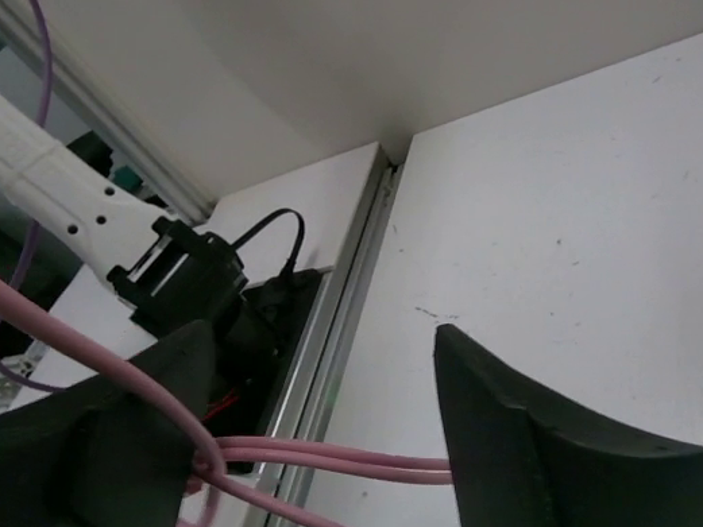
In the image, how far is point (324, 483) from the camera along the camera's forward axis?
0.354 m

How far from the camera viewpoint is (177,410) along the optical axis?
101 millimetres

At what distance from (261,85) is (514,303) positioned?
0.391 meters

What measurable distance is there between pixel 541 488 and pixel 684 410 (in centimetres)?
25.0

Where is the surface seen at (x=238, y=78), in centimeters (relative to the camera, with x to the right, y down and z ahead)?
(-12.9, -21.0, 59.8)

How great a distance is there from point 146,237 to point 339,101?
0.307 m

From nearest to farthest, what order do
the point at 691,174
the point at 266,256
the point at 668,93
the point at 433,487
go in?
the point at 433,487 → the point at 691,174 → the point at 668,93 → the point at 266,256

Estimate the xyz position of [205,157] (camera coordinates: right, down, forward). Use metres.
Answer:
(-0.196, -0.143, 0.707)

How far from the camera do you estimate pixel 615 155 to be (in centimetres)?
41.3

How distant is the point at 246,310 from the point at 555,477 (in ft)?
1.247

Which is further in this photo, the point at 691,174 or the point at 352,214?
the point at 352,214

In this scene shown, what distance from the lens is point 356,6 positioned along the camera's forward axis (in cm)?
50.5

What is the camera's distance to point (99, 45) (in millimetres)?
605

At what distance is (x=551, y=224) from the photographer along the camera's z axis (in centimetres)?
40.1

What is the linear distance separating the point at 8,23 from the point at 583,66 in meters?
0.607

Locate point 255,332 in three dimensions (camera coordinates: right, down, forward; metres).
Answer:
(-0.078, 0.056, 0.432)

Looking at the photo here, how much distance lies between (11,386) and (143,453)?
0.786 meters

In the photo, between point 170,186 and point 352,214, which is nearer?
point 352,214

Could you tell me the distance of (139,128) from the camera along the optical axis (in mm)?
680

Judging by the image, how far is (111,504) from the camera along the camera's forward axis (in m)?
0.083

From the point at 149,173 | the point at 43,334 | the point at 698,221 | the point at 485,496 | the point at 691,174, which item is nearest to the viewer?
the point at 43,334

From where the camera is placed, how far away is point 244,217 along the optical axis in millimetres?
677

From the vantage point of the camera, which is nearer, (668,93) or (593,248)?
(593,248)
